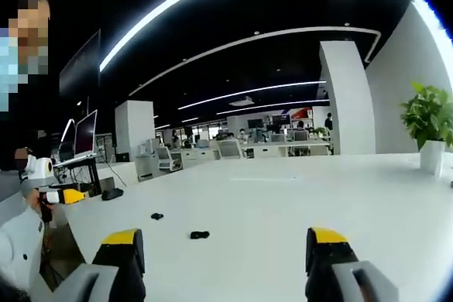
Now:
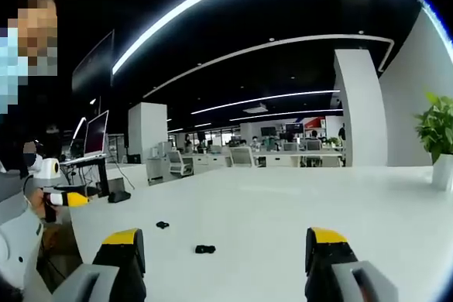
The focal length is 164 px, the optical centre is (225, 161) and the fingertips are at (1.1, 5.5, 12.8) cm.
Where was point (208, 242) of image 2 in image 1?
[202, 229]
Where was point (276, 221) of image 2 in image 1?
[268, 209]
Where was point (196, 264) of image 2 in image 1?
[192, 255]
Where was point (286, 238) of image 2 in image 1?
[280, 225]
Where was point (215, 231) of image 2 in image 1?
[209, 219]
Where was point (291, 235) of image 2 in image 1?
[285, 224]
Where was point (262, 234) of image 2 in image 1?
[255, 221]
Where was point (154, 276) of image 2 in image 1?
[151, 269]
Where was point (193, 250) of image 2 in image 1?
[188, 237]
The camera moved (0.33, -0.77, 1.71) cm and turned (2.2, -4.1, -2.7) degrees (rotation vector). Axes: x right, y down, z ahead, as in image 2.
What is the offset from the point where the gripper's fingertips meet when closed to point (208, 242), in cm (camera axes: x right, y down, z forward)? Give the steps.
Same point in image 1: (202, 229)
Lens distortion: small
With the camera's turn undone = (202, 229) rotated by (-2.2, 4.1, 2.7) degrees = (210, 235)
Disparity in y = 235 - 242 = -7 px, too small to triangulate
Depth ≈ 27.8 cm
Right of the camera ≈ -3.2 cm
Down from the camera ≈ 15.3 cm
Offset = (right, down, depth) - fingertips = (-3.2, 15.3, 27.8) - (1.1, 5.5, 12.8) = (-4.3, 9.8, 15.0) cm
Between the fingers? no
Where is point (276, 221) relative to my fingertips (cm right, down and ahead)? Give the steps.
Same point in image 1: (268, 209)
Lens distortion: small
With the camera's turn undone = (268, 209) rotated by (-2.2, 4.1, 2.7) degrees = (279, 219)
Disparity in x = 279 - 276 = 3 px, too small to triangulate
Depth ≈ 33.8 cm
Right of the camera ≈ 11.4 cm
Down from the camera ≈ 13.7 cm
Offset = (right, down, depth) - fingertips = (11.4, 13.7, 33.8) - (1.1, 5.5, 12.8) = (10.3, 8.2, 21.0) cm
Between the fingers? no
